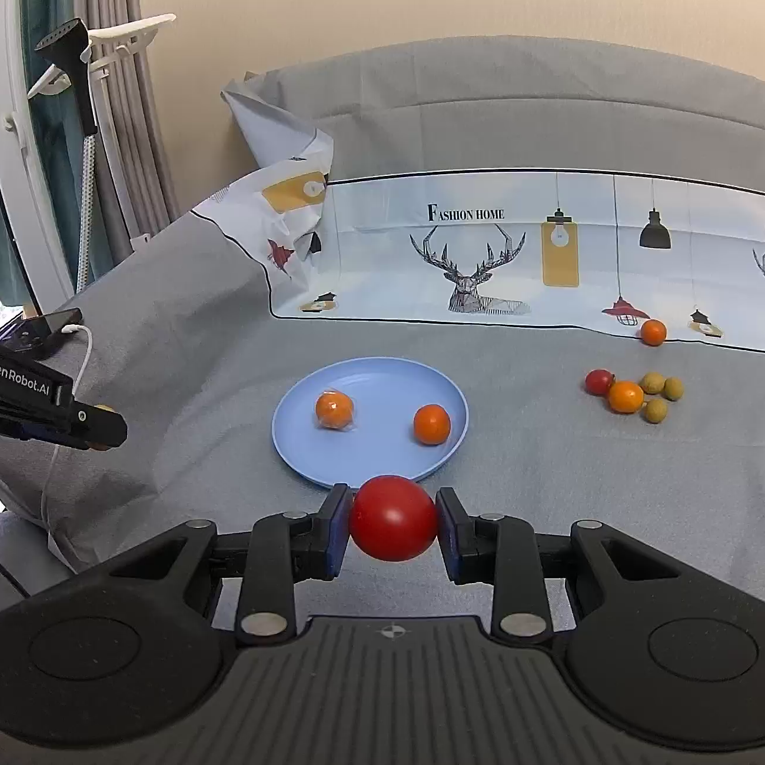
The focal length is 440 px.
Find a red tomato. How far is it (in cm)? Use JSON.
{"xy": [392, 518], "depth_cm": 12.2}
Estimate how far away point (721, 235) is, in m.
0.549
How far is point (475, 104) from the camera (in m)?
0.593
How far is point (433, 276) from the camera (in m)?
0.713
